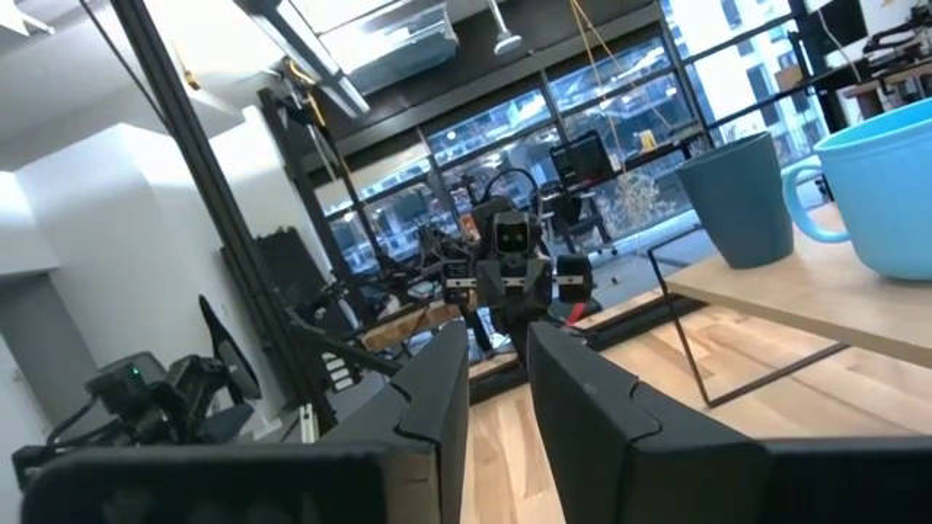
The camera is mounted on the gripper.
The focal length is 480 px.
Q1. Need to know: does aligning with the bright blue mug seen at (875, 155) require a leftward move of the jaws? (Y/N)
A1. N

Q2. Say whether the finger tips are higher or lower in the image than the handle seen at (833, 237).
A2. In the image, the finger tips appear lower than the handle seen at (833, 237).

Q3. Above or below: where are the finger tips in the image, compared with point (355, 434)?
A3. The finger tips appear above point (355, 434) in the image.

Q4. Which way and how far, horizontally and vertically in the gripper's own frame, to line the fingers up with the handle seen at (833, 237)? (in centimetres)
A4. You'd move 24.6cm right and 4.4cm down.

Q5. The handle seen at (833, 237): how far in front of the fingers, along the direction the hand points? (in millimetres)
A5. About 216mm along the axis.

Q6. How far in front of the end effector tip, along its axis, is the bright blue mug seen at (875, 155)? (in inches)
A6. 6.5in forward.

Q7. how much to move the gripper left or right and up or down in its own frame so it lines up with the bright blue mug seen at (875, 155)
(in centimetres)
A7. The gripper should go 21.3cm right and 2.0cm up.

